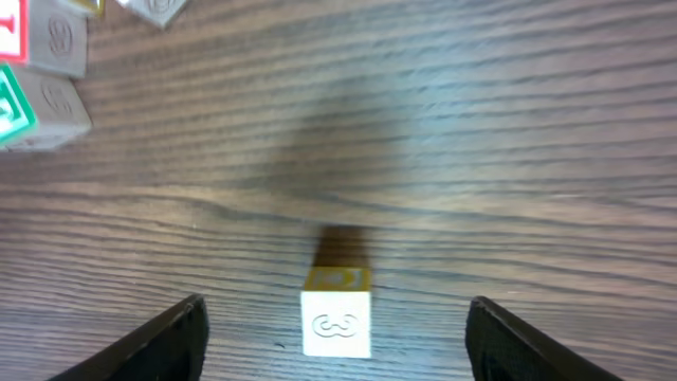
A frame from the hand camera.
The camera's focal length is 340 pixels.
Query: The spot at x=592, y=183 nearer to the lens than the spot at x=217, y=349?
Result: Yes
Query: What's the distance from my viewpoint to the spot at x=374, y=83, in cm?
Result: 16.0
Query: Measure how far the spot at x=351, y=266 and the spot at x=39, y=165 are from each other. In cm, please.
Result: 17.5
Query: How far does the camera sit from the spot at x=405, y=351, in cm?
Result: 17.5
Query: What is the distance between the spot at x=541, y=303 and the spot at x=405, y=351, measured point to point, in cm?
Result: 7.1
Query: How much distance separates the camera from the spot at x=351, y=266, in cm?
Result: 17.3
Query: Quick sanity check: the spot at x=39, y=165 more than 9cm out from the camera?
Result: Yes
